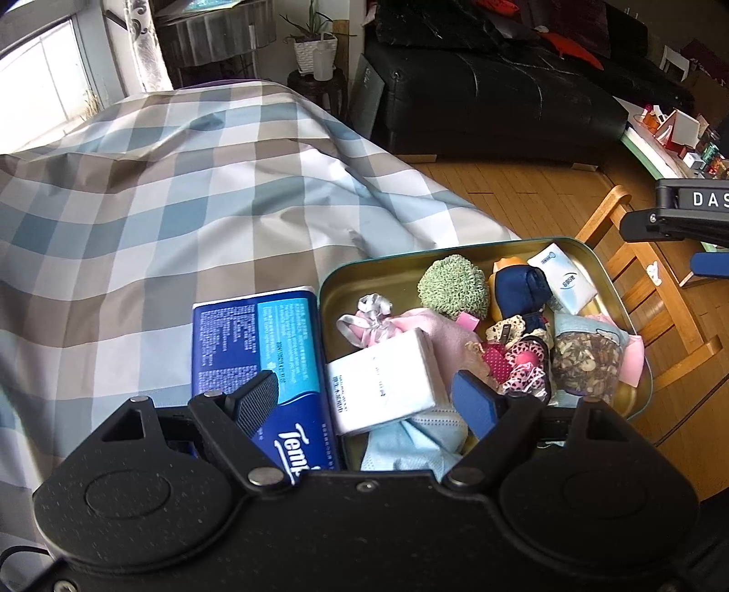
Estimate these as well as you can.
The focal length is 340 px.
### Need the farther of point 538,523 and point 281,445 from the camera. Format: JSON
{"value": "point 281,445"}

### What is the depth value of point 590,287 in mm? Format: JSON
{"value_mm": 287}

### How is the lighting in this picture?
Uneven, with bright daylight from the left

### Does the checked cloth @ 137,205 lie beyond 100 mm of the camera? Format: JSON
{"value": true}

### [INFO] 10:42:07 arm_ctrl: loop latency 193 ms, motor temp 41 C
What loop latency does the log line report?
The log line reports a loop latency of 193 ms.

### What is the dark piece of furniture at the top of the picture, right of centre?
It is a black sofa.

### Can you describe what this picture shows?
A black gripper is held over a table with a checked cloth, where a blue box sits next to a tray full of small items, with a dark sofa and wooden floor in the background.

